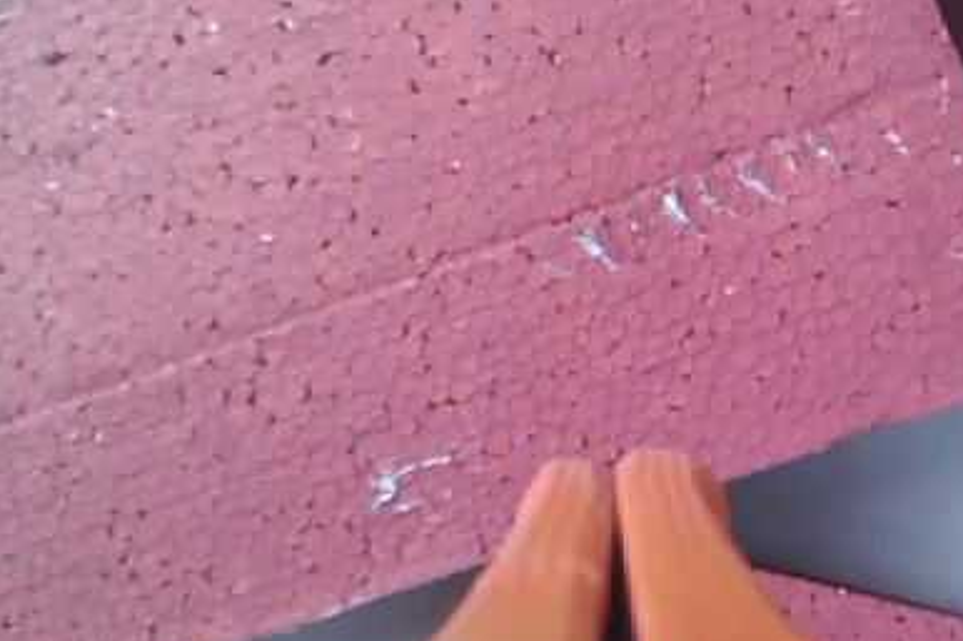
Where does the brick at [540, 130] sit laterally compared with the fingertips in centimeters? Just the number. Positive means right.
-1.2
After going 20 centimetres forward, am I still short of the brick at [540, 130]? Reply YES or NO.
NO.
